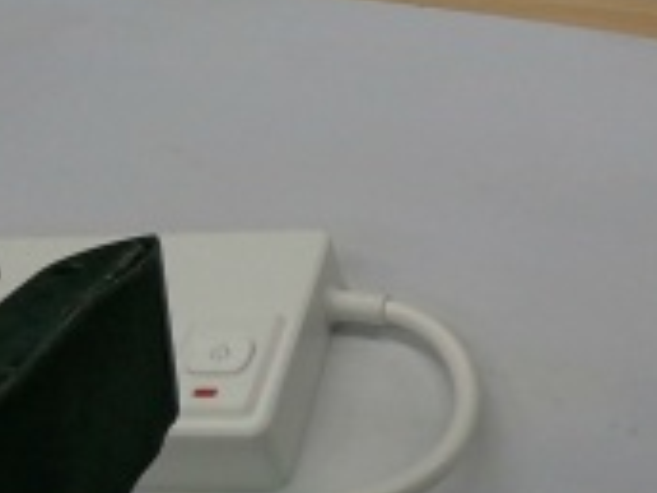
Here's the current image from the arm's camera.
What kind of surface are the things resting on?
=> A plain, pale grey surface
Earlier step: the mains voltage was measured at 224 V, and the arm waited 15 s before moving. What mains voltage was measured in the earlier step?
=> The mains voltage was measured at 224 V.
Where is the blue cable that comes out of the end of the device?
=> The cable coming out of the end of the device is white, not blue.
Which one is less deep in the scene, the spot located at (234, 300) or pixel (525, 36)?
=> The spot located at (234, 300)
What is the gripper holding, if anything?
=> Nothing that can be seen
